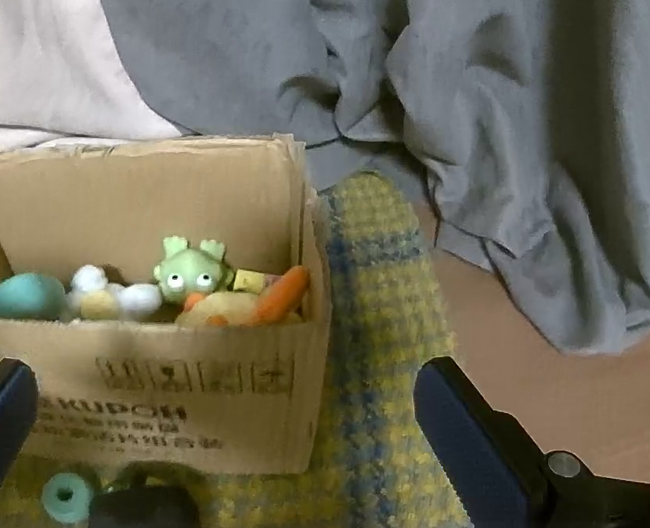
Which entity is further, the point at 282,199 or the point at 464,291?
the point at 464,291

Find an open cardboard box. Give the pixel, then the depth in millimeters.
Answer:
(140, 386), 190 millimeters

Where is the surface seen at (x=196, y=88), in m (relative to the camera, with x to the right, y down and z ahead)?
(-0.108, -0.151, 0.387)

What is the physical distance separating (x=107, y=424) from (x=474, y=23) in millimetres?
325

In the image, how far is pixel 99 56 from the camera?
371 mm

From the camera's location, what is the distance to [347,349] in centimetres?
35.2

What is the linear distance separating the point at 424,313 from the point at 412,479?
0.139m

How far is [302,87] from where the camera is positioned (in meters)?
0.374

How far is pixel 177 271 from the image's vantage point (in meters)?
0.292

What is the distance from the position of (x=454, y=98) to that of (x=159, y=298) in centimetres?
27.1

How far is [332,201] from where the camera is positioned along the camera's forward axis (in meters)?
0.480

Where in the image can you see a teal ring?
(66,497)

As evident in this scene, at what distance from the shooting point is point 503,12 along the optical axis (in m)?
0.289

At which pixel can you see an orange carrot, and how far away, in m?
(281, 296), 0.225 m

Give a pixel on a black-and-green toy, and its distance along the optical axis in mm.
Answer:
[144, 527], 199 mm

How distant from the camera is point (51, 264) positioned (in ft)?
1.049

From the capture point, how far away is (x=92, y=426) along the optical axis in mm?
218

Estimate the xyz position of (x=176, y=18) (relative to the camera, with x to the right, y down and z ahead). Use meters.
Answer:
(-0.109, -0.190, 0.327)

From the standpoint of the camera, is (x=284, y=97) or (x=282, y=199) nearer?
(x=282, y=199)

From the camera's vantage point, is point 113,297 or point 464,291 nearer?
point 113,297

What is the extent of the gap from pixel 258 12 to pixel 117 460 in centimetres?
31.0
